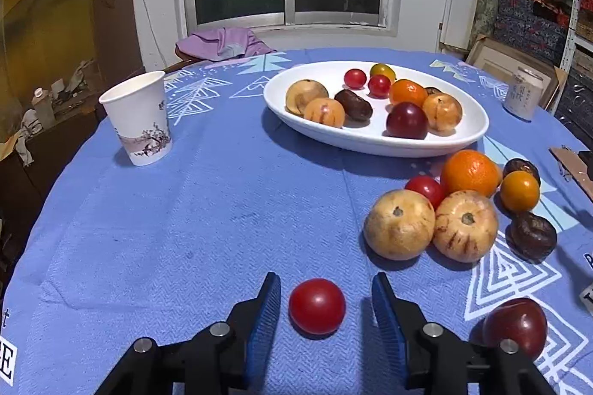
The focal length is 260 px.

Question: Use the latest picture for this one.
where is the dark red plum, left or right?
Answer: right

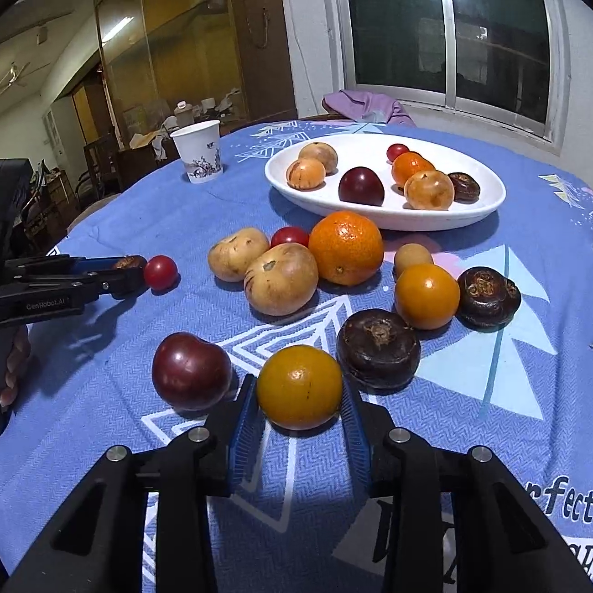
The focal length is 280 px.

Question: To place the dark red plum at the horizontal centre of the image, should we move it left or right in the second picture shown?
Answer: right

